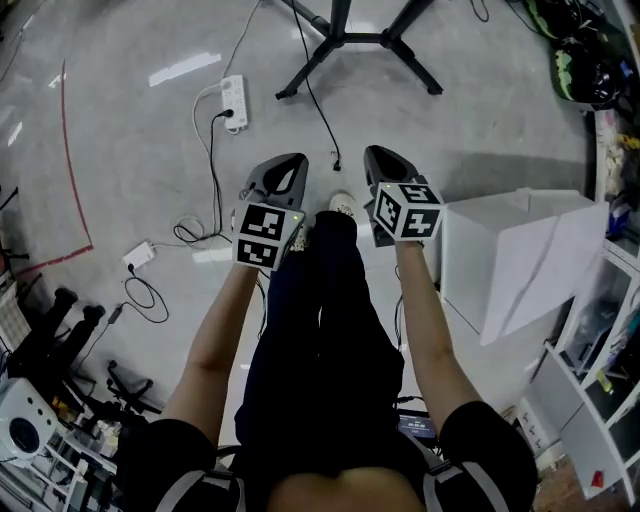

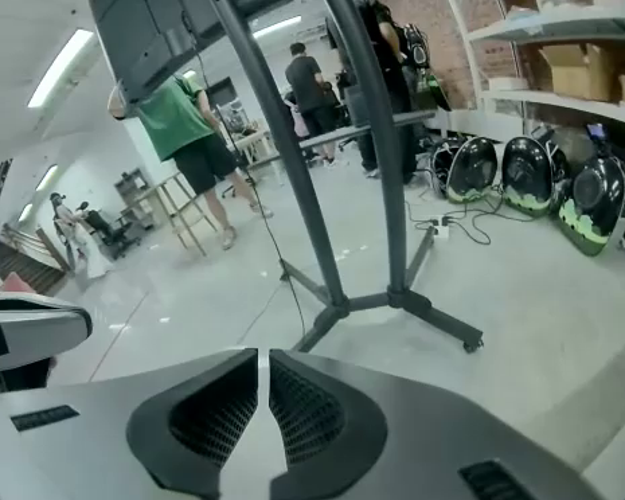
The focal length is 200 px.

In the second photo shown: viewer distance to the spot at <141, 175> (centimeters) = 298
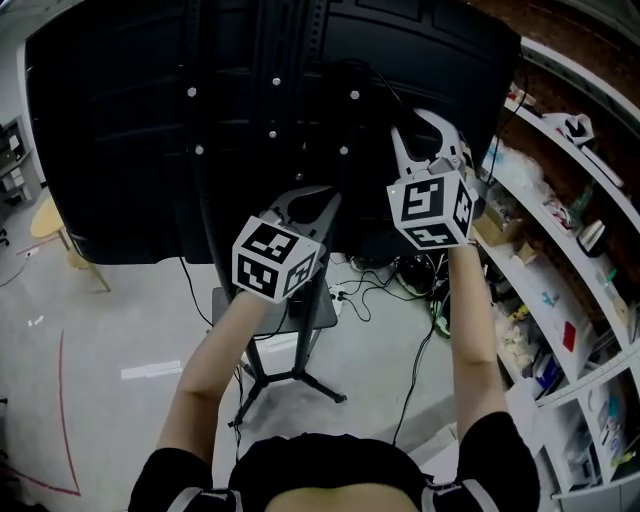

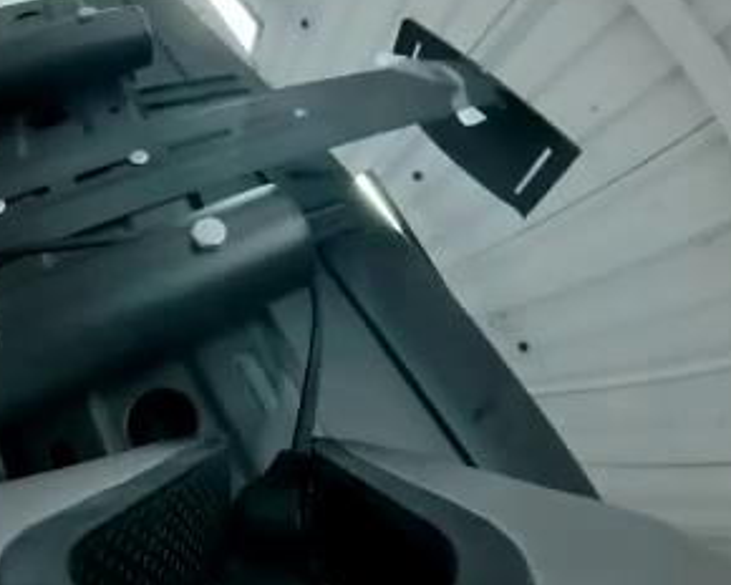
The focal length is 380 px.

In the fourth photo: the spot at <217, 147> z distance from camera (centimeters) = 22
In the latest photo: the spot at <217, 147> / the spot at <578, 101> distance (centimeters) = 145
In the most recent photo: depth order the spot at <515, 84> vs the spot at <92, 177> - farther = spot at <515, 84>
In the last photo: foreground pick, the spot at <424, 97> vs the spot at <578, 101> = spot at <424, 97>
